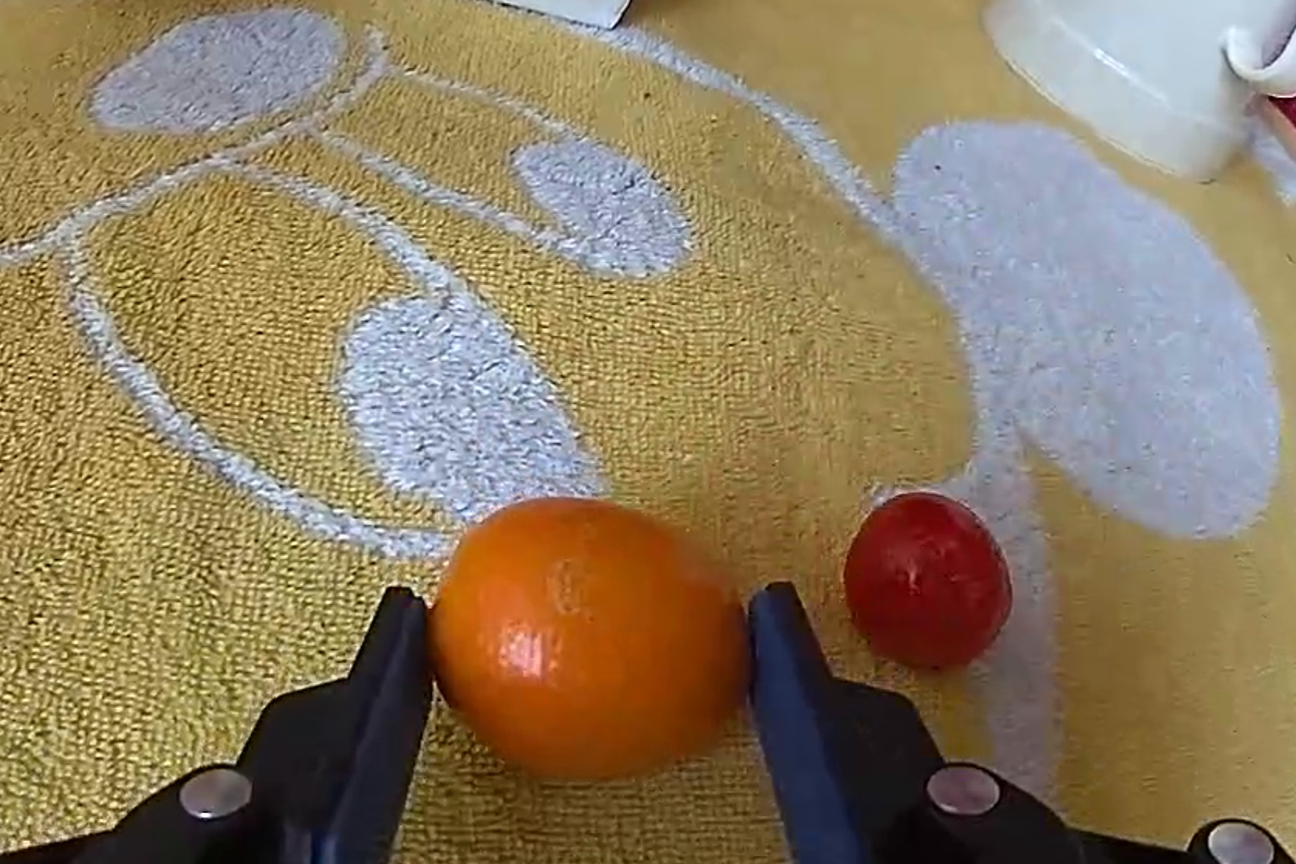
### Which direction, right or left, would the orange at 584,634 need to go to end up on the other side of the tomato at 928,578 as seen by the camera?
right

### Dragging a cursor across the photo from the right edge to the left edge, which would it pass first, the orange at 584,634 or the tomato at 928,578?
the tomato

